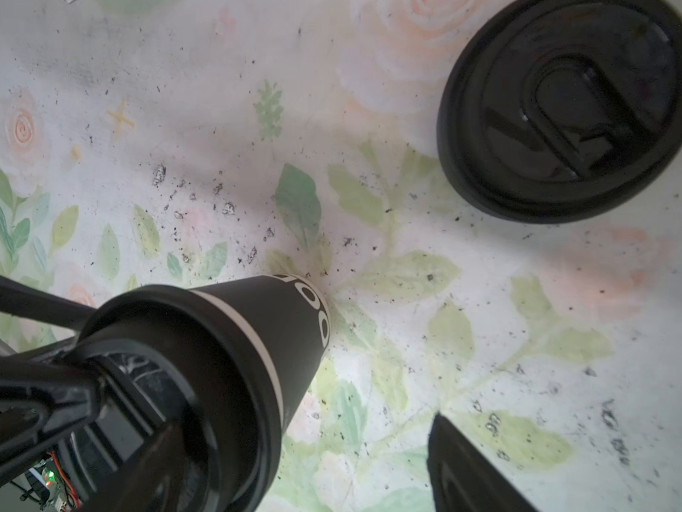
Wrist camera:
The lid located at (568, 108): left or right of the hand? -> right
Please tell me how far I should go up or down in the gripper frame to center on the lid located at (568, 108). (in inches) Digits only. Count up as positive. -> +3.1
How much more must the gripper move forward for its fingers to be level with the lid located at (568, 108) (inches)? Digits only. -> 2.8
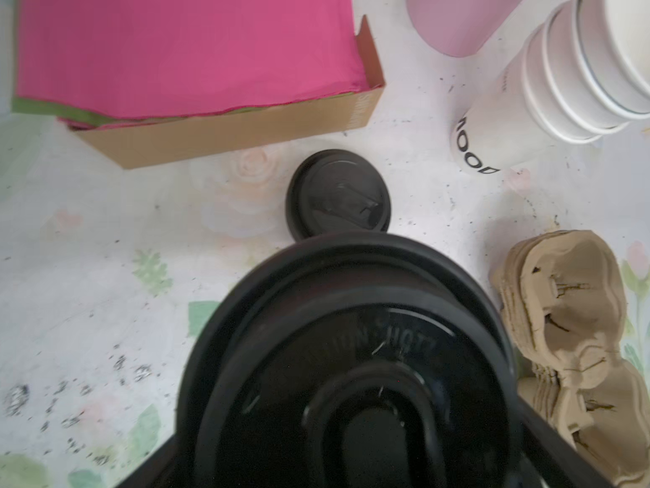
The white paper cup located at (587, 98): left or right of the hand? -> right
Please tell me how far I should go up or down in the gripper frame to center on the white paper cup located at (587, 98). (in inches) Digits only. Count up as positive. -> +3.3
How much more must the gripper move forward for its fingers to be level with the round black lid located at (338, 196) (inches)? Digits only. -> 6.1
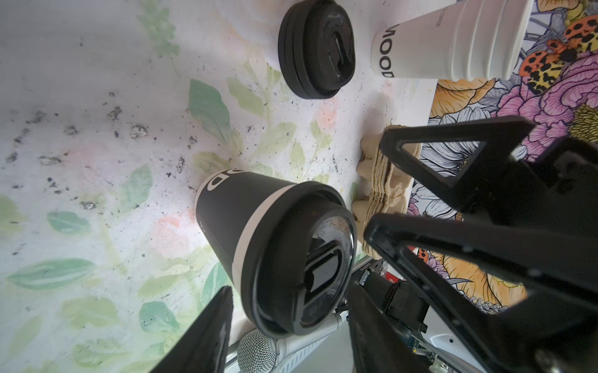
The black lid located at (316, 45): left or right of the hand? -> right
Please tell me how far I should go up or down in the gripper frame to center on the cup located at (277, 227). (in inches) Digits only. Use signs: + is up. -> +0.8
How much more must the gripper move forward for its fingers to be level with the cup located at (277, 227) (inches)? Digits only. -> 0.9
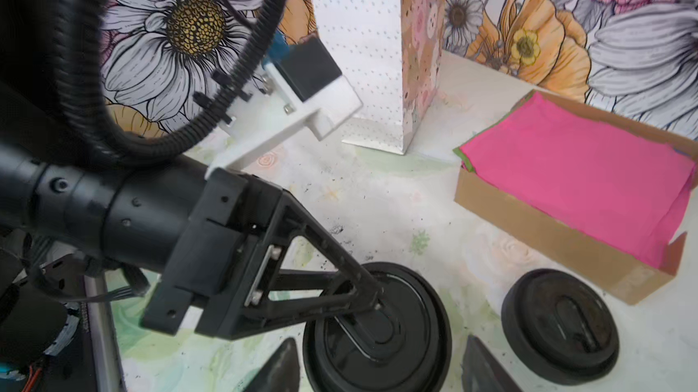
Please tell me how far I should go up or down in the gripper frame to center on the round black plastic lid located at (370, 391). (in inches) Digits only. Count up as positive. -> -2.4
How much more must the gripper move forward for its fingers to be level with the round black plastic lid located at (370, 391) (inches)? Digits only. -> 0.8
